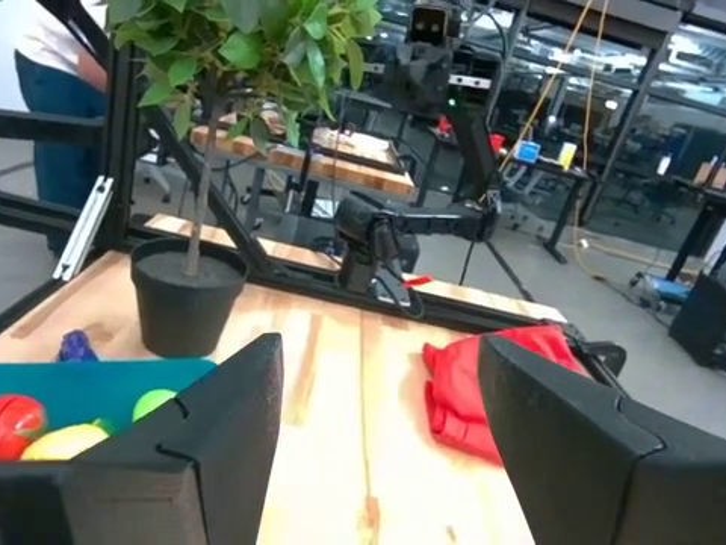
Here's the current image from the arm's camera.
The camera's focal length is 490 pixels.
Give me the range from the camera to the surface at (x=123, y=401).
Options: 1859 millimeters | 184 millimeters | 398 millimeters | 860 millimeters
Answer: 398 millimeters
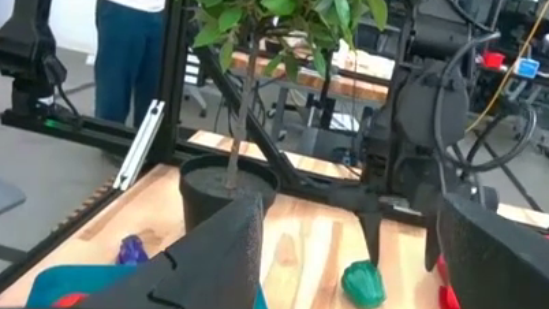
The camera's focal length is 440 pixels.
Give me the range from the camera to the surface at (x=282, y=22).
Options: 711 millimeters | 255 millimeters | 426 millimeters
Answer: 426 millimeters
